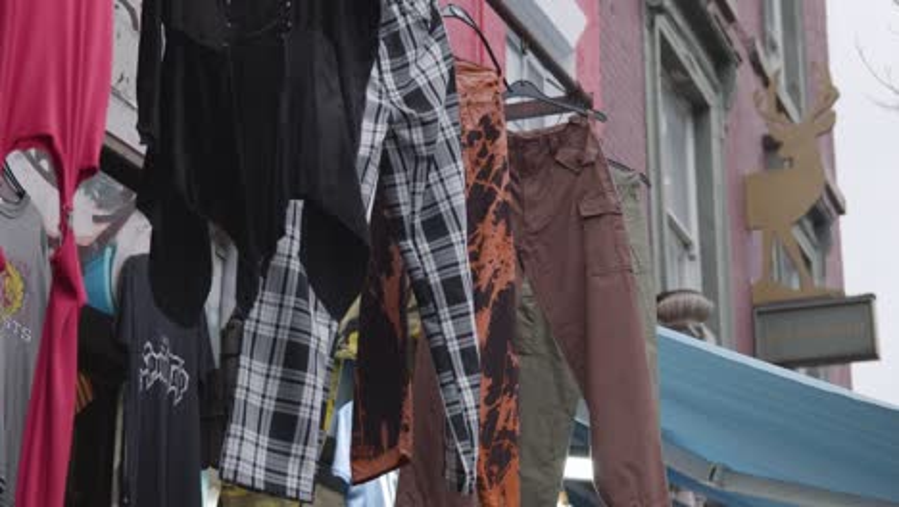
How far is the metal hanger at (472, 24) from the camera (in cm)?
527.7
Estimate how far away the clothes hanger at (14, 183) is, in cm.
480.1
